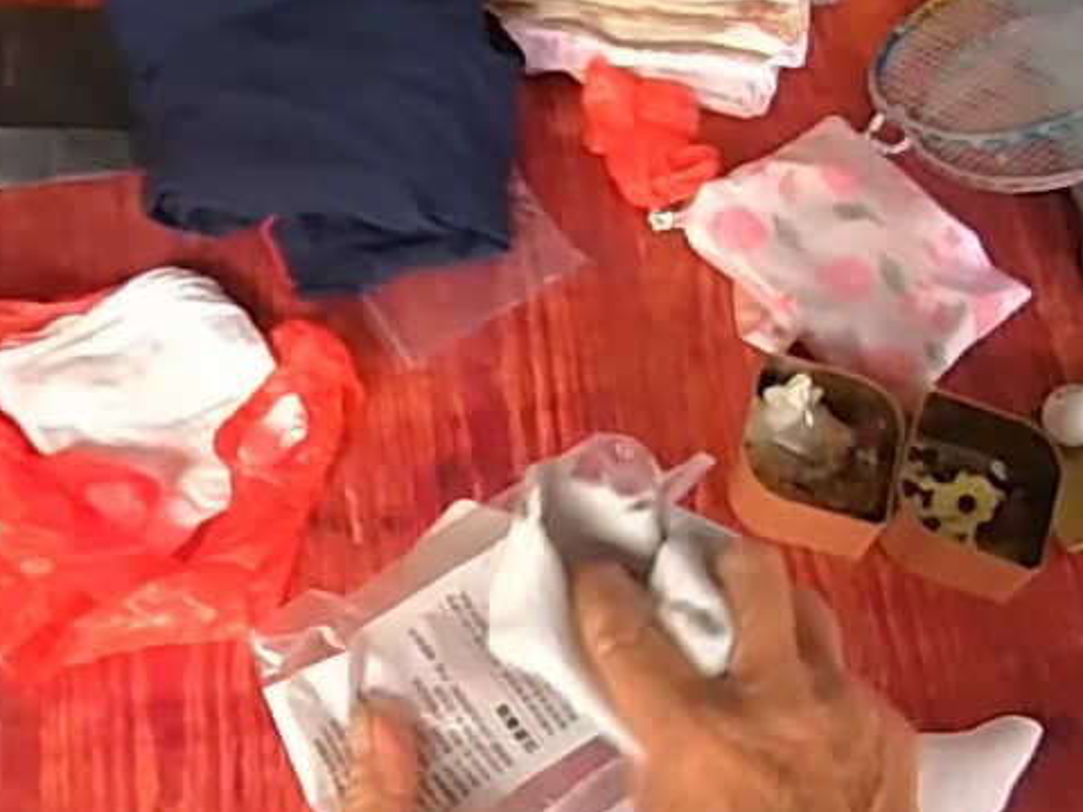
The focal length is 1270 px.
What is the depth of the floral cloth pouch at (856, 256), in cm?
86.0
